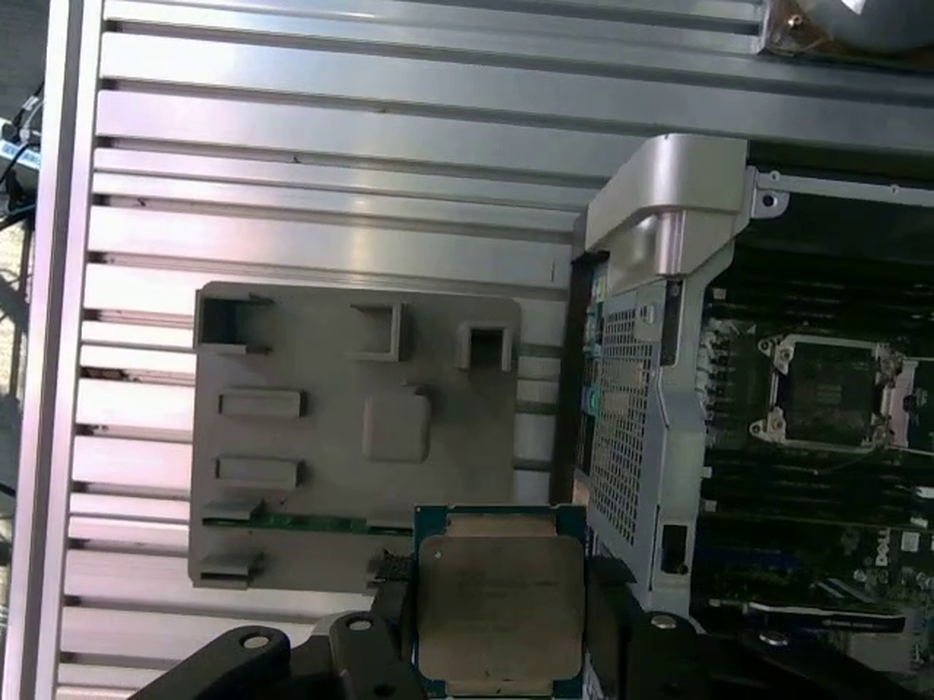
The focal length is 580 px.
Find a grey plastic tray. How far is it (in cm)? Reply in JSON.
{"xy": [352, 438], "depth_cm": 39.2}
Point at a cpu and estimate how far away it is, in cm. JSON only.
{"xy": [501, 611], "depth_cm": 14.8}
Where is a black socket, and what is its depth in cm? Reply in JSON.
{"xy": [825, 390], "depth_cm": 38.4}
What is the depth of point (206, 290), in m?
0.360
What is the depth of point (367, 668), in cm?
9.3
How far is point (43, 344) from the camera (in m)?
0.393
